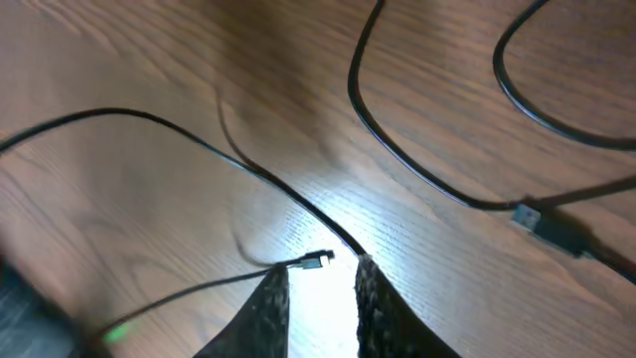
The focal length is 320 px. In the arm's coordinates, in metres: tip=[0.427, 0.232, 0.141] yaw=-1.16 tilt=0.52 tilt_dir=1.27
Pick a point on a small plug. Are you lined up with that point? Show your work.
Small plug: at (318, 261)
Where the gripper would land: (398, 207)
Error right in the picture ≈ -0.065 m
Error up in the picture ≈ -0.050 m
Picture right, in the arm's axes = (cos(yaw), sin(yaw)) = (cos(-1.16), sin(-1.16)) = (0.399, -0.917)
Picture up, in the arm's axes = (-sin(yaw), cos(yaw)) = (0.917, 0.399)
Move = error right * picture right + error up * picture up = -0.065 * (0.399, -0.917) + (-0.050) * (0.917, 0.399) = (-0.072, 0.040) m
Goal = tip + move = (0.427, 0.232) + (-0.072, 0.040) = (0.355, 0.272) m
Distance to move = sqrt((-0.072)^2 + 0.040^2) = 0.082 m
Lined up (within 0.02 m)? 0.082 >= 0.02, so no
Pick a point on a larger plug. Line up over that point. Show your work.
Larger plug: at (542, 221)
Where the gripper would land: (398, 207)
Error right in the picture ≈ 0.087 m
Error up in the picture ≈ -0.002 m
Picture right, in the arm's axes = (cos(yaw), sin(yaw)) = (cos(-1.16), sin(-1.16)) = (0.399, -0.917)
Picture up, in the arm's axes = (-sin(yaw), cos(yaw)) = (0.917, 0.399)
Move = error right * picture right + error up * picture up = 0.087 * (0.399, -0.917) + (-0.002) * (0.917, 0.399) = (0.033, -0.081) m
Goal = tip + move = (0.427, 0.232) + (0.033, -0.081) = (0.460, 0.151) m
Distance to move = sqrt(0.033^2 + (-0.081)^2) = 0.087 m
Already lined up (within 0.02 m)? 0.087 >= 0.02, so no
